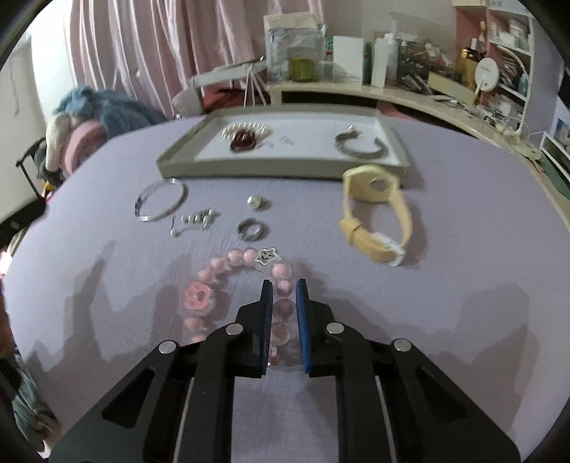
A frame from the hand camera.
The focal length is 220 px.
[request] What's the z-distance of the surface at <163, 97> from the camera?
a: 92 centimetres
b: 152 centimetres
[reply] a
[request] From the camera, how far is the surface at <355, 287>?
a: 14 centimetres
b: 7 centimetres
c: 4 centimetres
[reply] a
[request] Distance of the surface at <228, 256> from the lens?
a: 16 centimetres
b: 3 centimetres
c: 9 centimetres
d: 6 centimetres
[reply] a
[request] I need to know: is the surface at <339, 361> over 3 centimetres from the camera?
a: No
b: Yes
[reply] b
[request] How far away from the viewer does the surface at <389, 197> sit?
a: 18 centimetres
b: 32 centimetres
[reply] a
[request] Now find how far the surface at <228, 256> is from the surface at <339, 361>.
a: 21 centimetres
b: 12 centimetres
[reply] b
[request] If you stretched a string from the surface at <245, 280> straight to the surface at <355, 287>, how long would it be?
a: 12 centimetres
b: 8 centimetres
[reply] b
